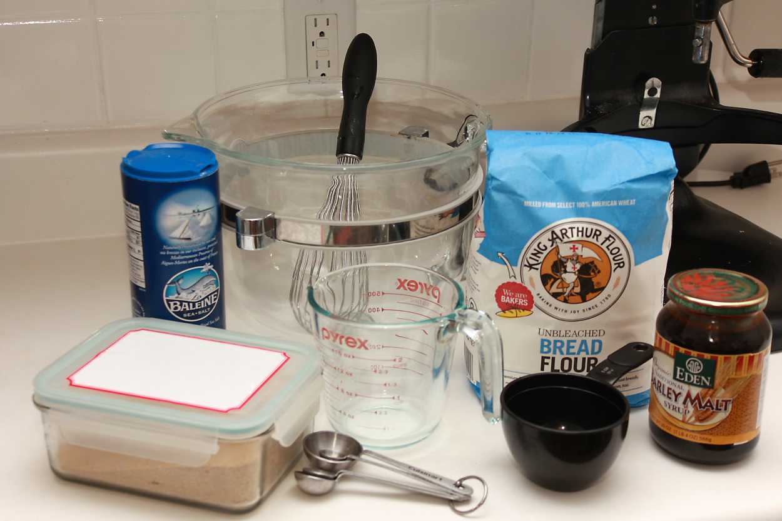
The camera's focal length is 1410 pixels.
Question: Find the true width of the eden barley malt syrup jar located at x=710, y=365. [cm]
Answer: 7.8

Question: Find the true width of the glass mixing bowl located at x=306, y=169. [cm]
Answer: 21.3

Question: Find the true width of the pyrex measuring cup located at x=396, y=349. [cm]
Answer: 13.6

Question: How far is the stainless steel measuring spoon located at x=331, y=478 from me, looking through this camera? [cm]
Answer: 97.2

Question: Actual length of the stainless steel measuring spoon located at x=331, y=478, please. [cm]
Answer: 12.0

